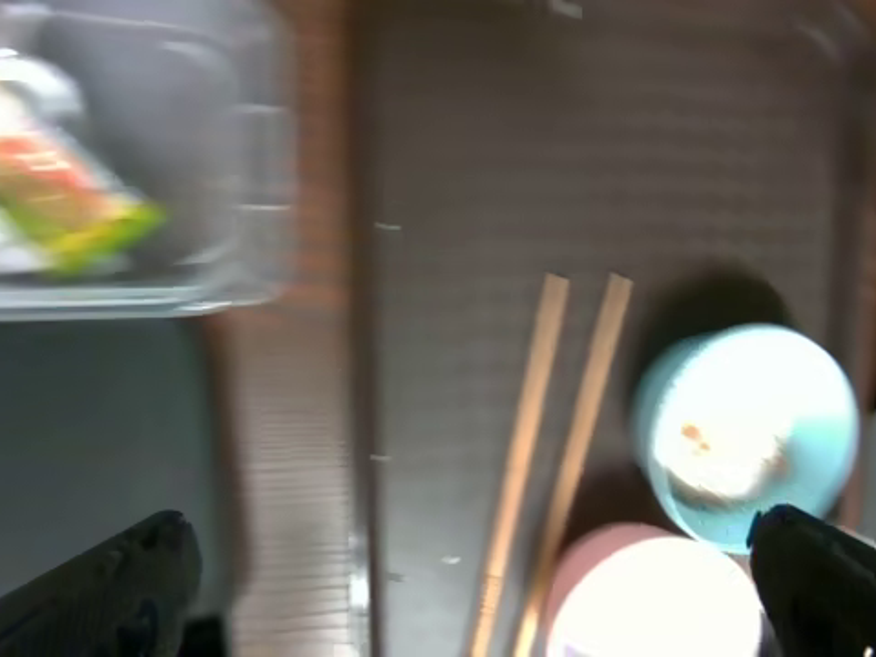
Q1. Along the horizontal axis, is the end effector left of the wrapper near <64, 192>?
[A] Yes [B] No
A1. B

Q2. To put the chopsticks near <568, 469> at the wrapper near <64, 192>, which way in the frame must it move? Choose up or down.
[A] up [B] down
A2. A

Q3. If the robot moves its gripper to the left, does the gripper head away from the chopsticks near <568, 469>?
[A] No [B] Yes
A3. B

